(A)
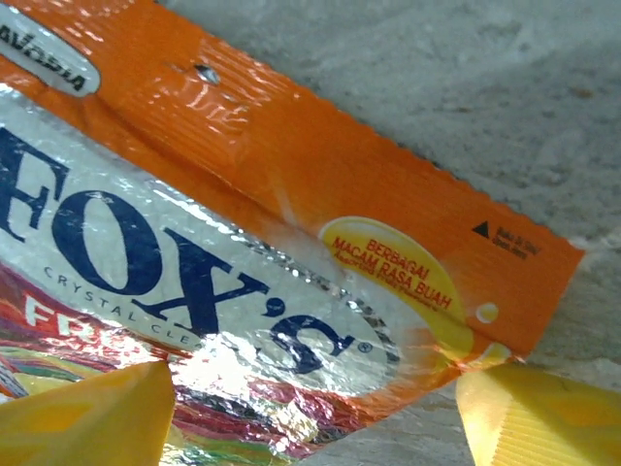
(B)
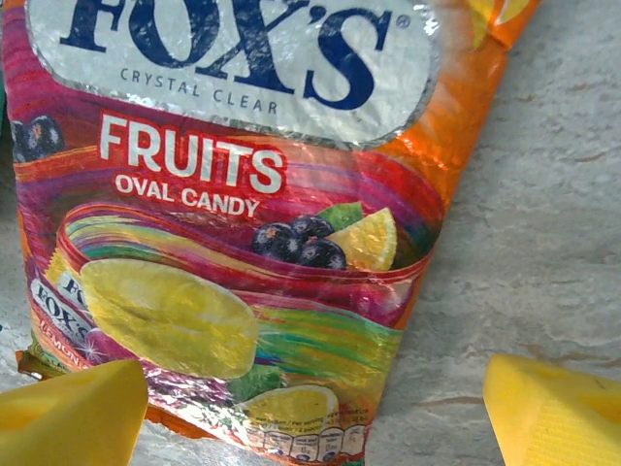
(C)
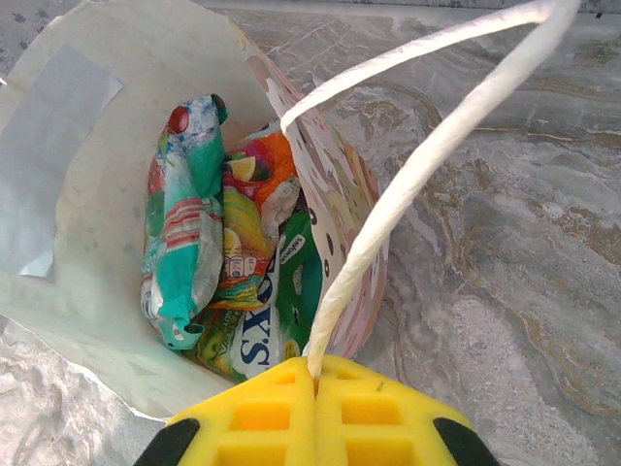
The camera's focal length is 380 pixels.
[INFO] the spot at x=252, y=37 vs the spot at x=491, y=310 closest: spot at x=491, y=310
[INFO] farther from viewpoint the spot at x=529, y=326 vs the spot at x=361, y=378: spot at x=529, y=326
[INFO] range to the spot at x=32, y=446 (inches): 18.5
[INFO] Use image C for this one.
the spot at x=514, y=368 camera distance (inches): 12.0
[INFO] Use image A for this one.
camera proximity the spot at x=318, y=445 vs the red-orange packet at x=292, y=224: red-orange packet at x=292, y=224
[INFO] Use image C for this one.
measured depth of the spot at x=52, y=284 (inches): 9.0
